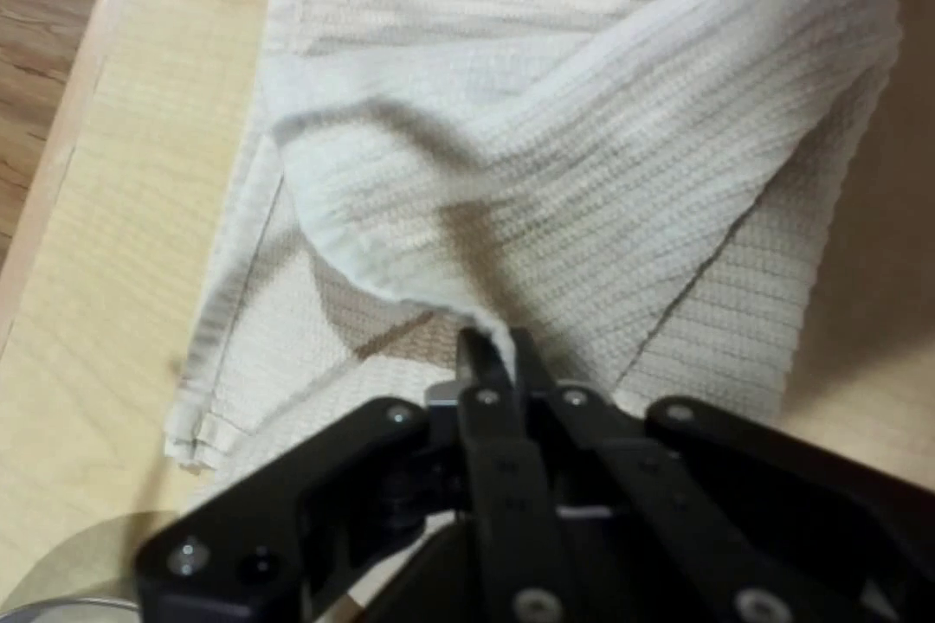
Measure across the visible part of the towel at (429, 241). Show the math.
Physical size ≈ 19.0 cm
Opposite edges: (216, 241), (824, 241)
Apparent size = 824 - 216 = 608 px
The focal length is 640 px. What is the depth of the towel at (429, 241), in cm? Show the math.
Distance from the camera = focal length * physical size / apparent size = 640 * 19.0 / 608 = 20.0 cm
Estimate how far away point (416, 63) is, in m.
0.202
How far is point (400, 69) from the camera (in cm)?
20.2
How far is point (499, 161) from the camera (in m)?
0.183
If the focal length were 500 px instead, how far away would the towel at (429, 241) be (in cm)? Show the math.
Distance from the camera = focal length * physical size / apparent size = 500 * 19.0 / 608 = 15.6 cm
